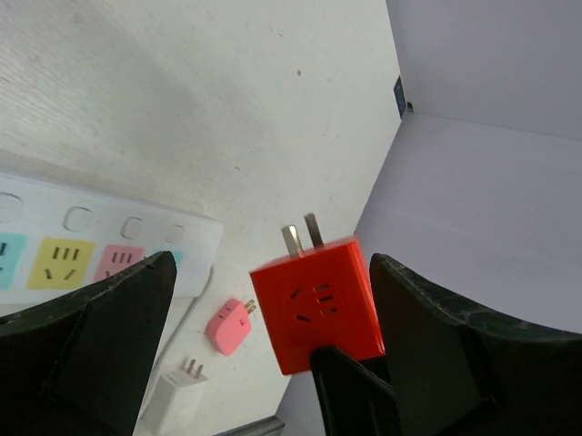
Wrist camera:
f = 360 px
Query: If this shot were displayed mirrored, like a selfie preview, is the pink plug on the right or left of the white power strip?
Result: left
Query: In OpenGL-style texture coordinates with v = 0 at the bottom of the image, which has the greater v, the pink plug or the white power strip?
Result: the white power strip
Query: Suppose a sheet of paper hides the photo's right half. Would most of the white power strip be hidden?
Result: no
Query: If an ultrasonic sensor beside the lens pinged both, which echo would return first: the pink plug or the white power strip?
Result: the white power strip
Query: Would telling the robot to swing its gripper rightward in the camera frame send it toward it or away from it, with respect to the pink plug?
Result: away from it
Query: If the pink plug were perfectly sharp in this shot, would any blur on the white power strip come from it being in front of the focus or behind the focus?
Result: in front of the focus
